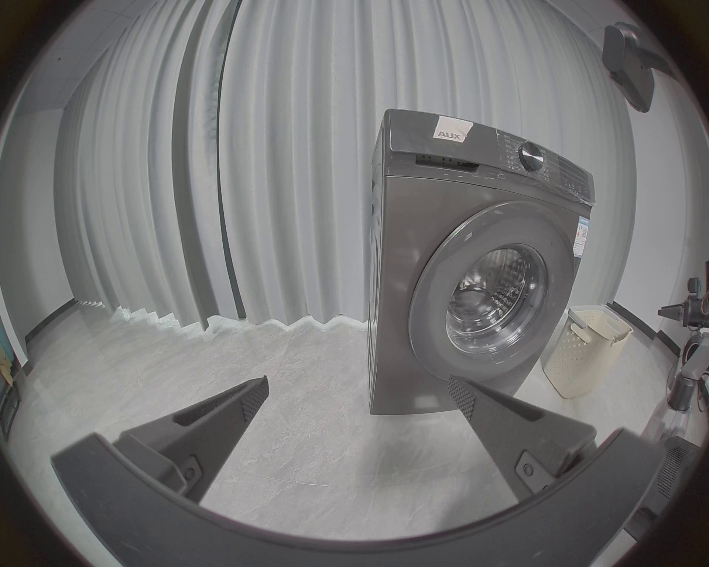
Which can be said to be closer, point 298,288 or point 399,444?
point 399,444

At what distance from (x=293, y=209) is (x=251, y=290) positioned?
1.602 feet

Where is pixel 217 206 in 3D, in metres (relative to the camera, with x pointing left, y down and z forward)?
(0.635, -0.354, 0.736)

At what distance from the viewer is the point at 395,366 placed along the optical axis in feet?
1.54

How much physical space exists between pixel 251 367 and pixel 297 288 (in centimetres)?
45.0

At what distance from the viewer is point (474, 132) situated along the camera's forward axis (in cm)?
25.0

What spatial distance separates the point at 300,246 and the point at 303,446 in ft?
2.58

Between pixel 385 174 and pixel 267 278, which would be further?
pixel 267 278

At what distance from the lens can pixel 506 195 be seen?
0.946ft

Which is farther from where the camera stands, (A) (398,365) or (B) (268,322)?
(B) (268,322)

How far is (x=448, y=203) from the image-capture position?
1.009 ft

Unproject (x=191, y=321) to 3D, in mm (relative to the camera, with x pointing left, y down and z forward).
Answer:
(944, 224, 895)

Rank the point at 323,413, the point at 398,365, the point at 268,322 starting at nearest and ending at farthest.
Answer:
the point at 398,365 < the point at 323,413 < the point at 268,322

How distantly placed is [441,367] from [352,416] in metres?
0.37

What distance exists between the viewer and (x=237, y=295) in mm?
957

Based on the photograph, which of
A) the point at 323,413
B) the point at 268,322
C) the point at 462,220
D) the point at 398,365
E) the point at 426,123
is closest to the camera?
the point at 426,123

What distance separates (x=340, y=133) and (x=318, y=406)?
1063mm

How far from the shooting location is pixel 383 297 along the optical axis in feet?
1.28

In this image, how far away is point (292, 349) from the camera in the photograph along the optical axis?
2.974 ft

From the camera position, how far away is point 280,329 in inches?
41.59

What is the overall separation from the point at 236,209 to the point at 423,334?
0.91 meters

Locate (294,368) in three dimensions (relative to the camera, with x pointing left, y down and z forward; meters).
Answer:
(0.267, 0.385, 0.790)

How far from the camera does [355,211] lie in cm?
76.7
